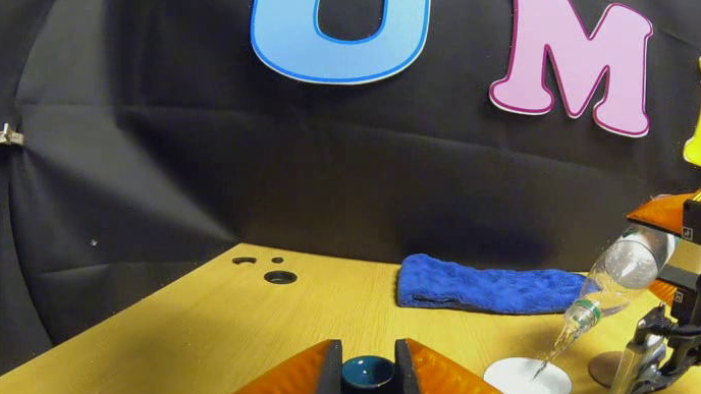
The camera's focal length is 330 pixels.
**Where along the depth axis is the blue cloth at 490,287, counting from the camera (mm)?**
Close to 484 millimetres.

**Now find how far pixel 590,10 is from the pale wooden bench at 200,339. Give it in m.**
0.820 metres

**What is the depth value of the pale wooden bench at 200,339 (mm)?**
I'd estimate 302 millimetres.

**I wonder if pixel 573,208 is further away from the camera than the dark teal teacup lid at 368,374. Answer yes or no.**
Yes

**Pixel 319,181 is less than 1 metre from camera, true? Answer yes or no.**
Yes

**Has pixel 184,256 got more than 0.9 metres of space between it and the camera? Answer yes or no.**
No

